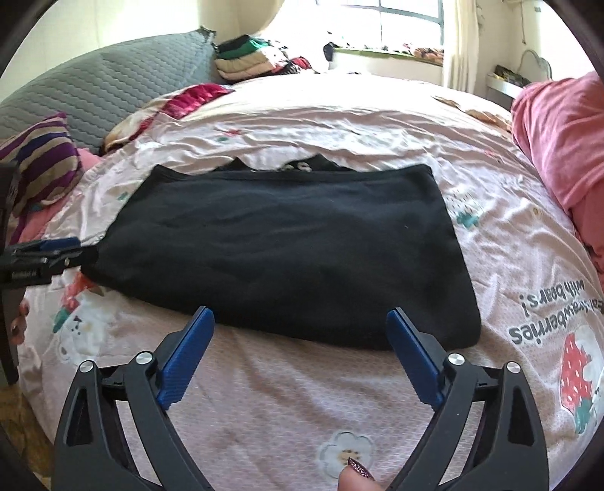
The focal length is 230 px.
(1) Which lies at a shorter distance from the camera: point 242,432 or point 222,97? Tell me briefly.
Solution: That's point 242,432.
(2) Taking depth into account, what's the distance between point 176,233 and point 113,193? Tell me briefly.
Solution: My estimate is 34.7 cm.
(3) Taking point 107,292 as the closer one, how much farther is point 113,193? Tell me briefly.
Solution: Around 18.9 cm deeper.
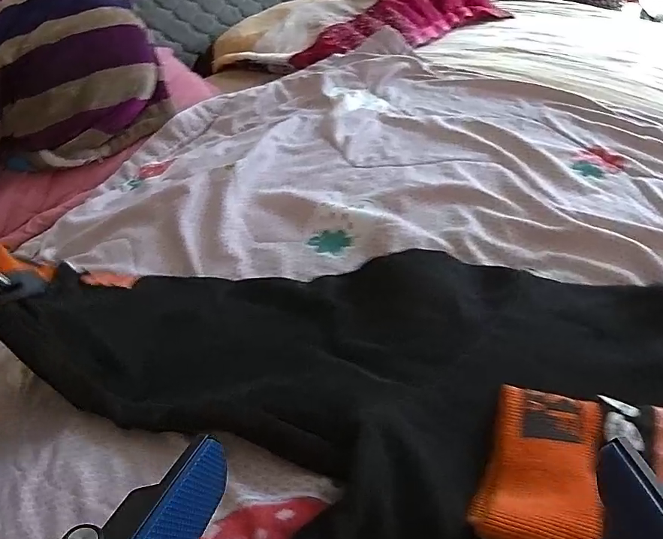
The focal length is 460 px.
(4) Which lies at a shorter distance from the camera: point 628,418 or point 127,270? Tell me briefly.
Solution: That's point 628,418.
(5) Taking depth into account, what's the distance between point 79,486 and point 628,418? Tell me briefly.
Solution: My estimate is 29.3 cm.
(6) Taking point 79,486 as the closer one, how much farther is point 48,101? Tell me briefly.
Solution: Around 24.6 cm deeper.
